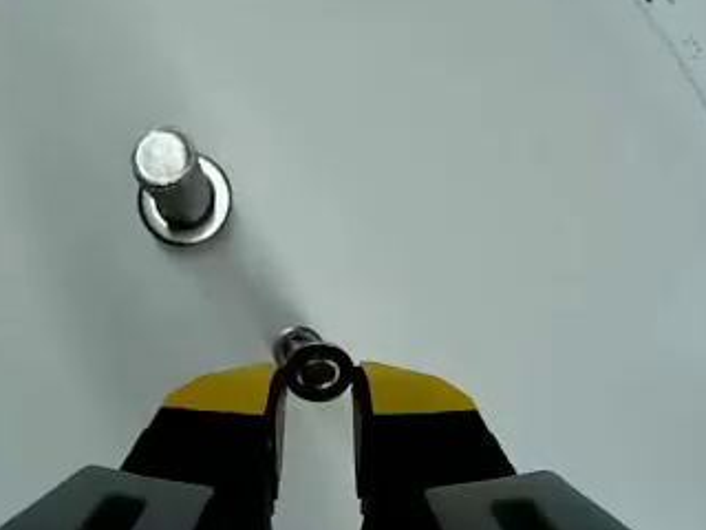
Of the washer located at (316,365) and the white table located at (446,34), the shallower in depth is the washer.
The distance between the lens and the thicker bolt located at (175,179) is 117 millimeters.
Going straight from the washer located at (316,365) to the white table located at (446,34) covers 181 millimeters.
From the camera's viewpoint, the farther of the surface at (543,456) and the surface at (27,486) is the surface at (543,456).
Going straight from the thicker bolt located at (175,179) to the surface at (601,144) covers 225 millimeters.
